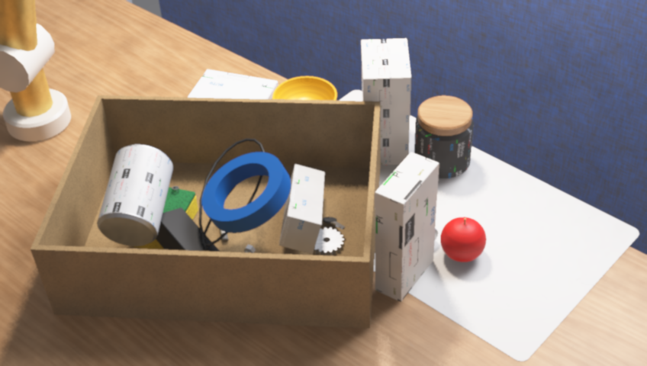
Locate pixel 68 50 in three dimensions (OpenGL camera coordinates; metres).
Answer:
(-0.444, 0.230, -1.621)

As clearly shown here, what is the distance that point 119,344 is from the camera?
114.1 centimetres

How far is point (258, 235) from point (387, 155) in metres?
0.231

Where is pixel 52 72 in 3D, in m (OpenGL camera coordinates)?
(-0.458, 0.186, -1.573)

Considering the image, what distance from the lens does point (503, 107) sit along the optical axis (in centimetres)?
170.8

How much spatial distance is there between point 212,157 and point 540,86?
61.1 centimetres

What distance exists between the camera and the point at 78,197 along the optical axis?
4.042ft

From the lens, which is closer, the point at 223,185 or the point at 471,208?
the point at 223,185

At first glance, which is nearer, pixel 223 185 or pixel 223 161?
pixel 223 185

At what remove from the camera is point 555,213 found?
1.278m

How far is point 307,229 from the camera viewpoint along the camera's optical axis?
1.134 meters

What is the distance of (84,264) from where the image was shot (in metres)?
1.109

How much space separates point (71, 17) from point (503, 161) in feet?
2.792

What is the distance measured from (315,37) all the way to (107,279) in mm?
968

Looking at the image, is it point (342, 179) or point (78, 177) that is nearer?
point (78, 177)

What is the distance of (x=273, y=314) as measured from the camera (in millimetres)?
1141

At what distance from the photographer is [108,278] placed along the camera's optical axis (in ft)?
3.682
